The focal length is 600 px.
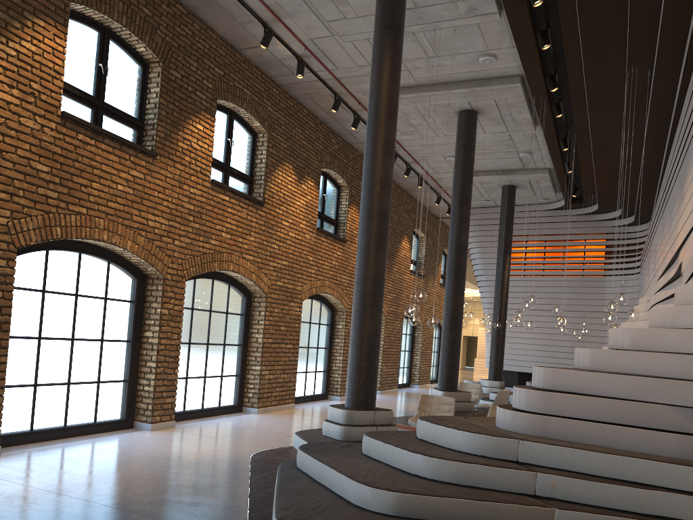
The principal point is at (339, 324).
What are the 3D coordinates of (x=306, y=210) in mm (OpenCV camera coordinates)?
(-693, -2378, 12411)

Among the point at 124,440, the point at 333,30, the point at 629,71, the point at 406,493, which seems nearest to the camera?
the point at 406,493

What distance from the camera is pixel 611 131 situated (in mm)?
11114

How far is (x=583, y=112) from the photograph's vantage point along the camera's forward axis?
1079 centimetres

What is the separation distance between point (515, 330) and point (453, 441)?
15.2m

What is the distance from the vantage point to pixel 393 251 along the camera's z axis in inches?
688

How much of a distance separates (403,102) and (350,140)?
2.94 m

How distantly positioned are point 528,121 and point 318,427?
7.12 m

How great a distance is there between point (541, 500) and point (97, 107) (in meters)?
6.97

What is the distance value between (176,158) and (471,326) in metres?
33.7

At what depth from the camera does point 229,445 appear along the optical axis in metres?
7.90

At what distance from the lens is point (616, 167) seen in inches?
520

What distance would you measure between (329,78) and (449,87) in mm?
2117

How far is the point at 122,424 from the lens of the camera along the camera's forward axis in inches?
333

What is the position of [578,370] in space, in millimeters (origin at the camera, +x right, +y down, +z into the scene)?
(2003, 381, 5007)

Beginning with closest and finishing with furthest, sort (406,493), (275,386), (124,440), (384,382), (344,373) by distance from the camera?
(406,493)
(124,440)
(275,386)
(344,373)
(384,382)

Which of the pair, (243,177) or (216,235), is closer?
(216,235)

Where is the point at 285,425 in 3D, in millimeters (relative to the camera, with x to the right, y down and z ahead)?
(-900, 1693, 10013)

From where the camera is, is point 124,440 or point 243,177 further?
point 243,177

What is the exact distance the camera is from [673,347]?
14.0 feet

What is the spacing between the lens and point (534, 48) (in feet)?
28.4

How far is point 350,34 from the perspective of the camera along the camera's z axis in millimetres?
8805
